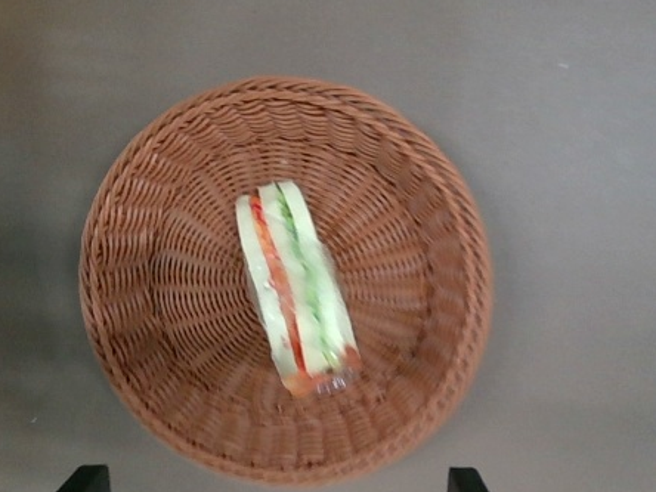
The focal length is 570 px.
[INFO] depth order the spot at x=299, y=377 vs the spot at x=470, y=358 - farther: The spot at x=470, y=358
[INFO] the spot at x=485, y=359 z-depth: 450 millimeters
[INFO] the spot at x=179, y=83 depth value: 444 millimeters
